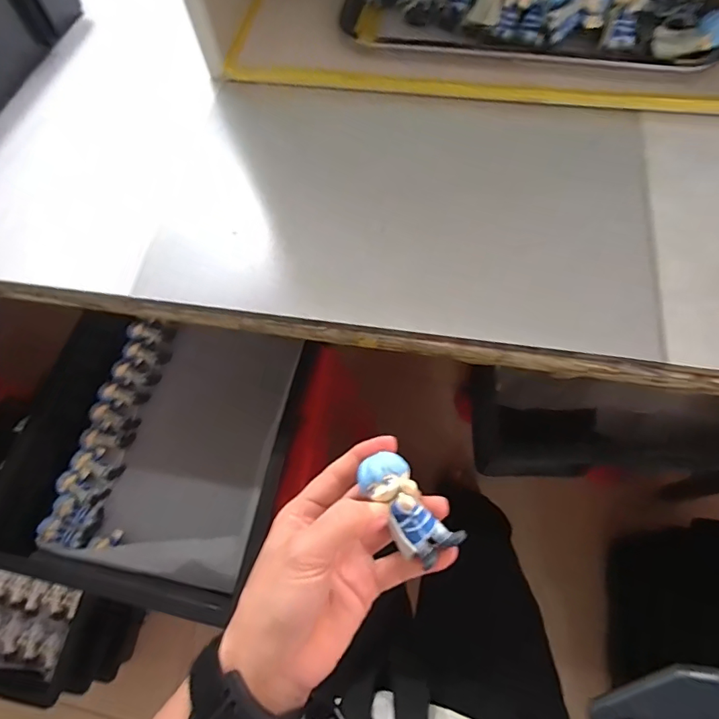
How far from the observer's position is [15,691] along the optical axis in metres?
0.793

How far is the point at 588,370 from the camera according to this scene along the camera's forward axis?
1.095 feet

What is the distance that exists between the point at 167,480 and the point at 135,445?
0.202 ft

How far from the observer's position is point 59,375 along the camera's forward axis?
564 mm

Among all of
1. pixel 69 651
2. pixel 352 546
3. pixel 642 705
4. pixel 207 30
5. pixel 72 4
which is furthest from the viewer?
pixel 69 651

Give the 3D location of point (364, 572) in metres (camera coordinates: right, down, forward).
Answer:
(0.003, 0.121, 0.267)

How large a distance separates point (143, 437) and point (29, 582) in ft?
1.410

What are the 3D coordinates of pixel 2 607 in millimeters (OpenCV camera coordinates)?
(-597, 415, 788)

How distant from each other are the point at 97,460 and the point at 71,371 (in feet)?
0.376

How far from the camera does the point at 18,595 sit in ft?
2.610

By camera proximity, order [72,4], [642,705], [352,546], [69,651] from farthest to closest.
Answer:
[69,651] > [72,4] > [352,546] > [642,705]

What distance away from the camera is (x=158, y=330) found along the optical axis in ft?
2.187

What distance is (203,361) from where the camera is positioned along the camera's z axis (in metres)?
0.667

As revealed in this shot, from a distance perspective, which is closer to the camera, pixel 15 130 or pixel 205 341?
pixel 15 130

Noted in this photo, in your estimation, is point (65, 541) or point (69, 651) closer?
point (65, 541)

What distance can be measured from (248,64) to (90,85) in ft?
0.655

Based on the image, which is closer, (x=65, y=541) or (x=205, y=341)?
(x=65, y=541)

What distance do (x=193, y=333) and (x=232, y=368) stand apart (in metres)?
0.076

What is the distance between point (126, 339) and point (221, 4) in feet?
1.374

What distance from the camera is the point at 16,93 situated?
0.479m

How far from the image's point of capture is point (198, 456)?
0.645 meters

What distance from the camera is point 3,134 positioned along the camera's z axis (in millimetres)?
462

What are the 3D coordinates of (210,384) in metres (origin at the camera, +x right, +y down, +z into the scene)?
(-0.209, 0.035, 0.662)
